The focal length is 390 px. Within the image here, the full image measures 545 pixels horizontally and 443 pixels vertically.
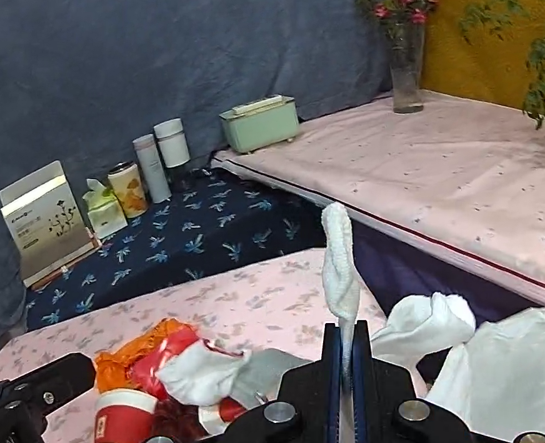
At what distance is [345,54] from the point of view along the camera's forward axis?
46.73 inches

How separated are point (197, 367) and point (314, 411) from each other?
11.65 inches

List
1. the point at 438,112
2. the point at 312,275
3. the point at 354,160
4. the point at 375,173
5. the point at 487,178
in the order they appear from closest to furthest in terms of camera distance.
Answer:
1. the point at 312,275
2. the point at 487,178
3. the point at 375,173
4. the point at 354,160
5. the point at 438,112

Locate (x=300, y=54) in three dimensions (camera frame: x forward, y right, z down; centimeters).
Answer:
(113.9, 7.0, -52.3)

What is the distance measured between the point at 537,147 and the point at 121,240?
97.9 cm

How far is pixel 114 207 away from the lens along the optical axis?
3.204 ft

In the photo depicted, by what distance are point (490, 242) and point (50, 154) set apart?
1.046m

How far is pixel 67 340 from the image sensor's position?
555 millimetres

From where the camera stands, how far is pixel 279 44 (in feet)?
3.624

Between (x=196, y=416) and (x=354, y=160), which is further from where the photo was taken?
(x=354, y=160)

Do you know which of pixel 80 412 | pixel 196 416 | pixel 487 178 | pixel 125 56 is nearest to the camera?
pixel 196 416

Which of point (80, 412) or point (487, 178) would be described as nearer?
point (80, 412)

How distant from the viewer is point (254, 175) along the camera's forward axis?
933 millimetres

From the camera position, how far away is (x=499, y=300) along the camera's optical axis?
589 mm

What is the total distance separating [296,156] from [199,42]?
0.456 meters

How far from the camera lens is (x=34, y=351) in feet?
1.823

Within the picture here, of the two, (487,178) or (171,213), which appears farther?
(171,213)

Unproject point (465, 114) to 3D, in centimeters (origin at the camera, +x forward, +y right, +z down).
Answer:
(97.2, 53.5, -31.3)

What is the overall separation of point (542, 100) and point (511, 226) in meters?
0.348

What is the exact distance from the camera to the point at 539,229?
42.8cm

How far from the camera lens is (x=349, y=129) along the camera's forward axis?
105.2 cm

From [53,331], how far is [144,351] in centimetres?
26.6

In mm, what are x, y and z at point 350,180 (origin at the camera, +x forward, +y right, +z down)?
(687, 139, -75)
